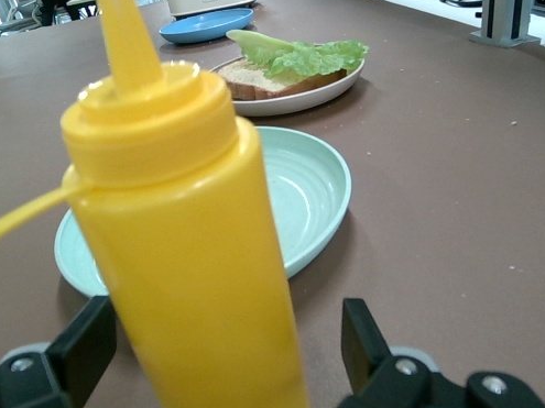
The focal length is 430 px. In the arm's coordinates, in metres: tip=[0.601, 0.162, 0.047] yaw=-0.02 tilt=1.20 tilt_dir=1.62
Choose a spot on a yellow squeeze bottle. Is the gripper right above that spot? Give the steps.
Yellow squeeze bottle: at (186, 241)
Going straight down, the gripper lands at: (257, 388)
Gap right in the picture ≈ 0.010 m (measured parallel to the ground, though from here the point appears left of the landing spot)
Gap up in the picture ≈ -0.049 m (measured parallel to the ground, though from here the point appears above the landing spot)
Picture right, in the arm's axes = (cos(yaw), sin(yaw)) = (cos(-0.02), sin(-0.02)) = (1.000, -0.020)
Picture up, in the arm's axes = (-sin(yaw), cos(yaw)) = (0.020, 1.000)
Move = gap right * picture right + gap up * picture up = 0.010 * (1.000, -0.020) + (-0.049) * (0.020, 1.000) = (0.009, -0.049) m
Goal = tip + move = (0.601, 0.162) + (0.009, -0.049) = (0.610, 0.113) m
Distance to move = sqrt(0.009^2 + (-0.049)^2) = 0.050 m
Lined up (within 0.02 m)? 0.050 >= 0.02, so no
